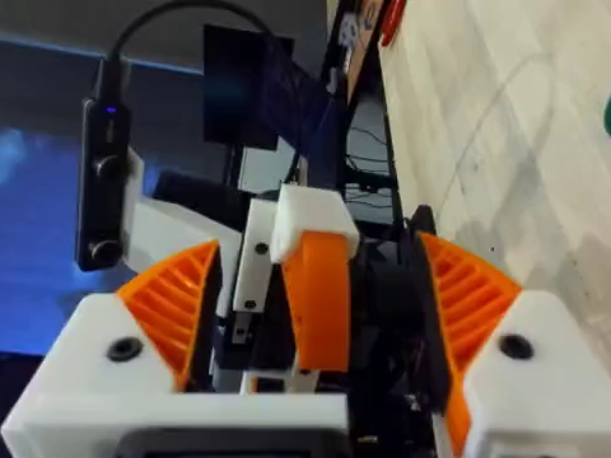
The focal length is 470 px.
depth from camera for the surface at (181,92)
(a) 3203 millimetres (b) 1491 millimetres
a
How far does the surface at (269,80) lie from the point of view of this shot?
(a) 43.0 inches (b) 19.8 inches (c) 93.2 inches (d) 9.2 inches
a
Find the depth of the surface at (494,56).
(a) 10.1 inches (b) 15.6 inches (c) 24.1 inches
b
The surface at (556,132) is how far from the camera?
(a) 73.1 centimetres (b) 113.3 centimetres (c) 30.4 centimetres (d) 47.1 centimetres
c
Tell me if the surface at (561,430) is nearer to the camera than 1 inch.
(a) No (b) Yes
a
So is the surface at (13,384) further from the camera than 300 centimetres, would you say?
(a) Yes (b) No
b
